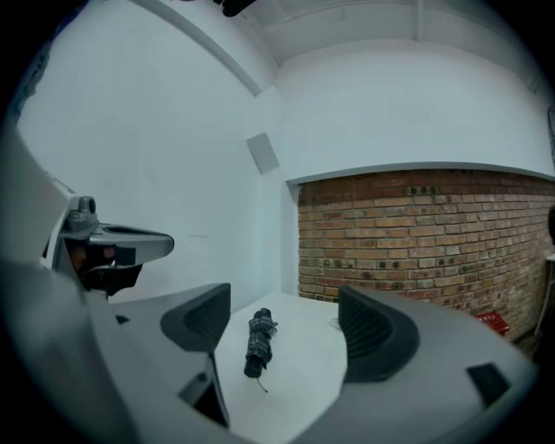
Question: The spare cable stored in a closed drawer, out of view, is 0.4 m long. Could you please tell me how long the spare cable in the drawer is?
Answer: 0.4 m

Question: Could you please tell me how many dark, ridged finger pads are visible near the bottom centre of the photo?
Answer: Two

Question: please estimate depth for the spot at [191, 266]
Answer in cm.
Answer: 41

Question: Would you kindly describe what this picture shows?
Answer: A wide-angle view past a gripper's two fingers shows a black, folded, umbrella-like object on a white surface, with white walls and a brick wall behind it.

Question: I want to know how far the spot at [281, 110] is from the camera. Answer in cm.
Answer: 81

Question: How far does the umbrella at pixel [258, 342] lie from the point of view of this shot? Answer in cm.
Answer: 25

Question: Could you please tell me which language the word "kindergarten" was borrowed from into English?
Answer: German

Question: I'd like the distance from the camera to the spot at [381, 163]. Answer in cm.
Answer: 54

